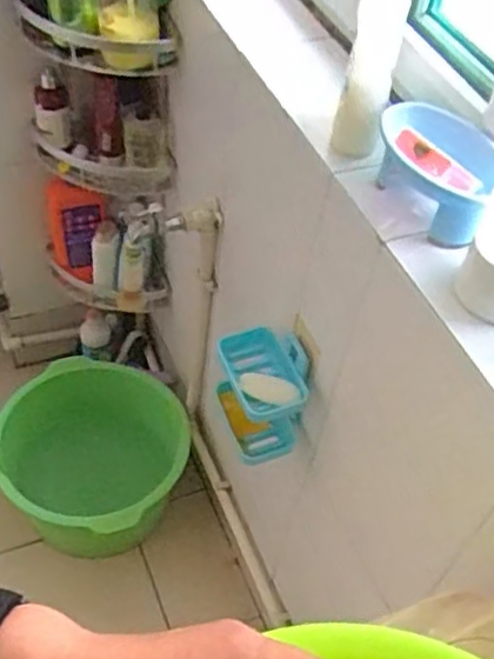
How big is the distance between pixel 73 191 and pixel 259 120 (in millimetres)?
359

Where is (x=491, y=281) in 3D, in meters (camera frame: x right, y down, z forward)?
(0.209, -0.040, 0.653)

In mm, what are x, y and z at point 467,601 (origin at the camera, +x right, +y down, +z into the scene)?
(183, 226, 614)

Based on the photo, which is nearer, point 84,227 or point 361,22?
point 361,22

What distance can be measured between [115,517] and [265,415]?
46.1 centimetres

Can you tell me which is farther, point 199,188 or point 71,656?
point 199,188

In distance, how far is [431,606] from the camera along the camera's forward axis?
632 millimetres

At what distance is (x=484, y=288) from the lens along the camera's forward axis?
0.660 meters

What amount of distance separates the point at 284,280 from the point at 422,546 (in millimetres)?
549

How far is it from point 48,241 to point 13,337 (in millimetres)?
306

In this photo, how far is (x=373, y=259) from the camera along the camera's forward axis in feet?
4.021

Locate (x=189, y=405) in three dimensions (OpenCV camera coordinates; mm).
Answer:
(-112, 150, 1466)

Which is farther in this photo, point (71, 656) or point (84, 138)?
point (84, 138)

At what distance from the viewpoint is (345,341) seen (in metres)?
1.315

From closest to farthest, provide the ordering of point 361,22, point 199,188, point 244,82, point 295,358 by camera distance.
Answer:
point 361,22 → point 295,358 → point 244,82 → point 199,188

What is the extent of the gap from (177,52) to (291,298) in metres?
0.432

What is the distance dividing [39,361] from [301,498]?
2.213ft

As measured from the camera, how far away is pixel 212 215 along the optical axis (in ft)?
3.569

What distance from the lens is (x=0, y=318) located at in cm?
165.2

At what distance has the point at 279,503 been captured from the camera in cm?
140.6

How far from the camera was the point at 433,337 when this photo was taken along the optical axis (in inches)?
50.22

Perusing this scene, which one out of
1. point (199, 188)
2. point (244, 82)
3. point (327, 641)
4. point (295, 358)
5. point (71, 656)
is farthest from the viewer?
point (199, 188)

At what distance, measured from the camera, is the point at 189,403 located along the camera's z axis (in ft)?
4.810
